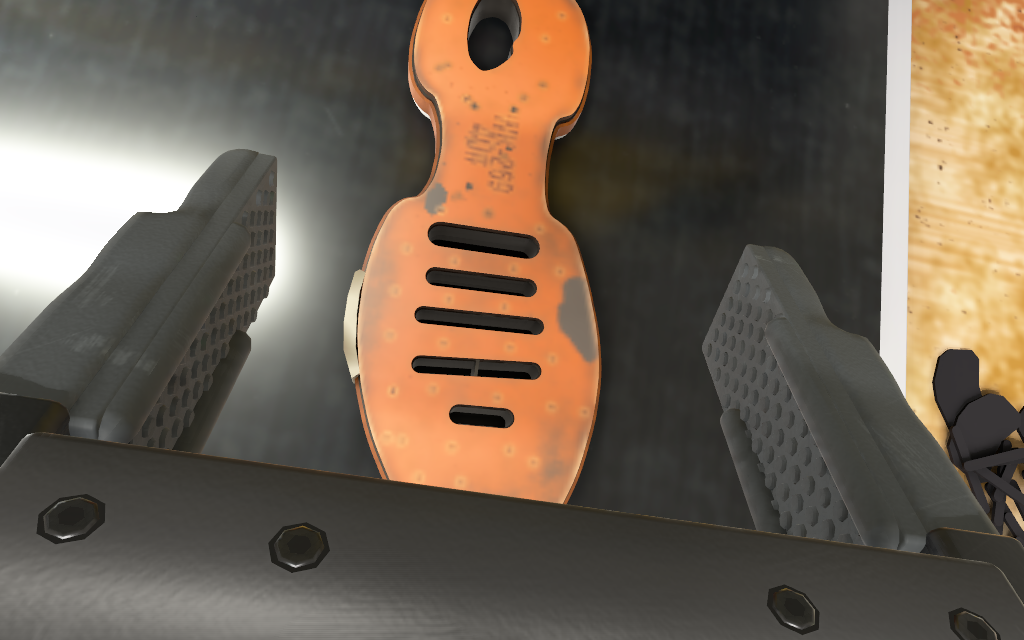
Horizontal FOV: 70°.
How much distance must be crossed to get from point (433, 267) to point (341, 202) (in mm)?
54

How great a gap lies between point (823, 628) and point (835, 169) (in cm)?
32.9

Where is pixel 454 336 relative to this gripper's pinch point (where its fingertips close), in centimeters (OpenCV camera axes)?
(-2.1, 1.9, 12.9)

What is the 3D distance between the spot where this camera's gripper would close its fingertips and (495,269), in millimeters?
138

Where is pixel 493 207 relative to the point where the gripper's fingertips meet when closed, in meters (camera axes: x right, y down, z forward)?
(-0.007, -0.033, 0.144)

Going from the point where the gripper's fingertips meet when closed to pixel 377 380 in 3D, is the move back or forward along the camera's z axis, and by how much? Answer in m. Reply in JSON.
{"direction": "forward", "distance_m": 0.120}

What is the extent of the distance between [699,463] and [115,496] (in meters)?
0.272

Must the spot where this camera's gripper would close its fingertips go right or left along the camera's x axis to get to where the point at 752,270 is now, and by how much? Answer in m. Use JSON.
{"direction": "right", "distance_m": 0.049}

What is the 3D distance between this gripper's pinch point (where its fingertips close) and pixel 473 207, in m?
0.147

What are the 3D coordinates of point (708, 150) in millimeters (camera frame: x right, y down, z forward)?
(92, -79, 341)

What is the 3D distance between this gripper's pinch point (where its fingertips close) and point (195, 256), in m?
0.065

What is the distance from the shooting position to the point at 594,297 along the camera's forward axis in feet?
1.032

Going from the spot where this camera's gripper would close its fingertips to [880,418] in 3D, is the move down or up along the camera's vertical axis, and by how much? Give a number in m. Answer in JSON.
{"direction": "down", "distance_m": 0.027}

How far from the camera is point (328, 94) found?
31.9cm

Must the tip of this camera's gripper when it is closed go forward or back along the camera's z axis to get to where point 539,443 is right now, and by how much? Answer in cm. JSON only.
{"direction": "forward", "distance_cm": 12.4}

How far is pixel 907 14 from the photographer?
382 mm

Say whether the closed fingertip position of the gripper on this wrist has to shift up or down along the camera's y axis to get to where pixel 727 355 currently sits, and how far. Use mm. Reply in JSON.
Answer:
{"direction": "down", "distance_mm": 20}

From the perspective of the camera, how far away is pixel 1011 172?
40.2 cm

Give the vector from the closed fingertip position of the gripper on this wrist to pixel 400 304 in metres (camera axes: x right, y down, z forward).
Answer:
(-0.042, 0.007, 0.128)

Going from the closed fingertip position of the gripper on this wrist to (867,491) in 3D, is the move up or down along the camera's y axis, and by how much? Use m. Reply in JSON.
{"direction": "down", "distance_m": 0.035}
